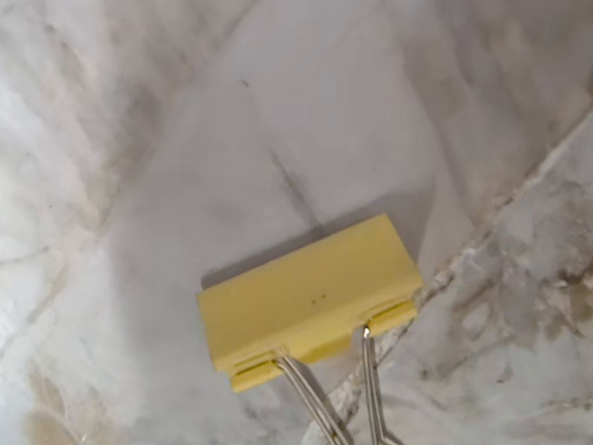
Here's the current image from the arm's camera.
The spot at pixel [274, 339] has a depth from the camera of 13.7 cm.
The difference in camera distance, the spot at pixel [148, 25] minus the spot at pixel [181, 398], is -3.9 cm.
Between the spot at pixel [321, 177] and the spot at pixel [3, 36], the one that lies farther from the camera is the spot at pixel [321, 177].
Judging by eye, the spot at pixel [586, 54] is 14.8 cm from the camera.
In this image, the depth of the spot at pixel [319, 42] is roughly 13.3 cm.
